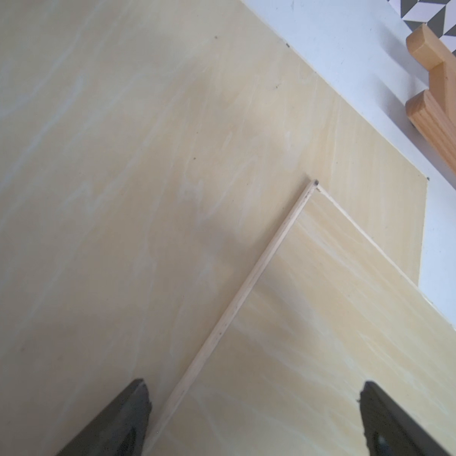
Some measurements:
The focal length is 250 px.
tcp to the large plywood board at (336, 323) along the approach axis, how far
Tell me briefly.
1.8 inches forward.
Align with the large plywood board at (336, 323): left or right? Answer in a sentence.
For the large plywood board at (336, 323), it's right.
